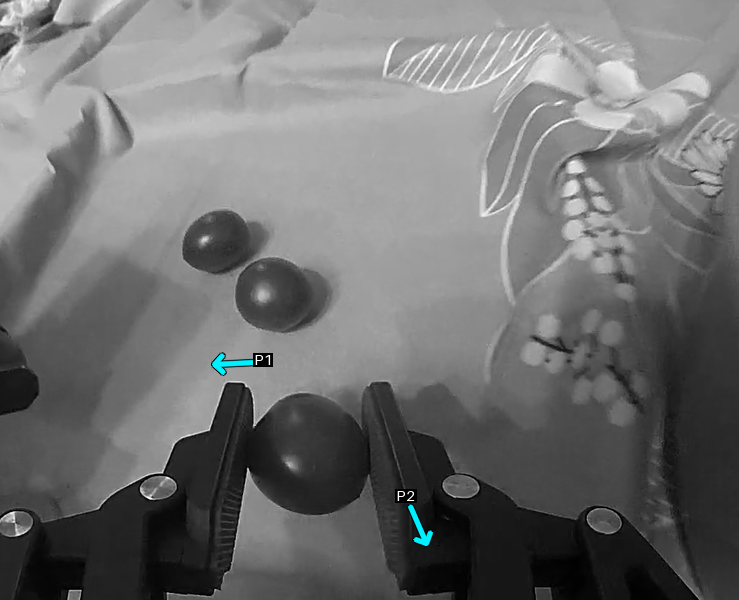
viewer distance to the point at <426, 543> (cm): 7.3
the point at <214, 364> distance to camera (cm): 17.7
